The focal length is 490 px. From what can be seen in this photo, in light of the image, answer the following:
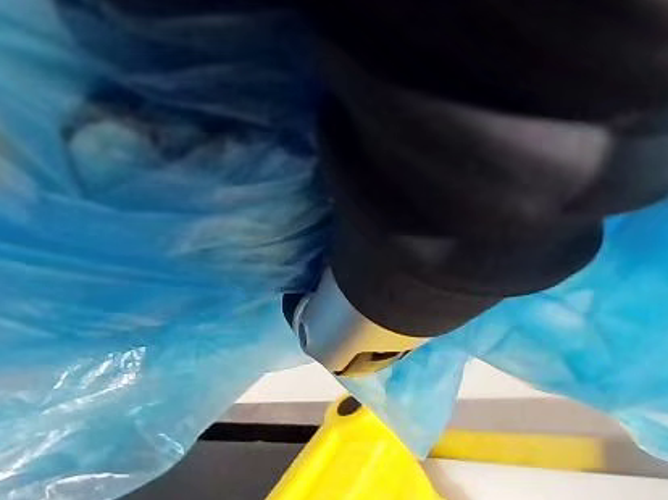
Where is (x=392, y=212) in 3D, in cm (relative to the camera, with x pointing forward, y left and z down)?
(7.8, -0.9, -0.6)

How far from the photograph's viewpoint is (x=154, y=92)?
99mm

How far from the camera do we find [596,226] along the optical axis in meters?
0.079

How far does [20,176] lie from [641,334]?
140mm

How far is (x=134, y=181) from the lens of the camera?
111mm

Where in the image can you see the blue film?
(13, 295)

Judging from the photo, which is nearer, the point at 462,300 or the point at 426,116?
the point at 426,116

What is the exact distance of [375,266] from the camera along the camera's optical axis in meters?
0.093

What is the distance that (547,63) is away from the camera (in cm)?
5.4

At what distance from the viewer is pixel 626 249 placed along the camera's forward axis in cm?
11.8

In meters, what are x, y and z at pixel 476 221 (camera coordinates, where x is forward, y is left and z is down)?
(0.072, -0.021, -0.004)

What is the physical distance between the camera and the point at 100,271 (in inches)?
4.75

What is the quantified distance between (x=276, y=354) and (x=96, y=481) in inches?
2.68

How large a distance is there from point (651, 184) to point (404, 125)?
3.9 cm

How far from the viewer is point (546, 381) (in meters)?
0.122

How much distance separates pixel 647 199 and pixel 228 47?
74mm

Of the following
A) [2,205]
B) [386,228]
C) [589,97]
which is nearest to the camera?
[589,97]

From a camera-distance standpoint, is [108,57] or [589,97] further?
[108,57]
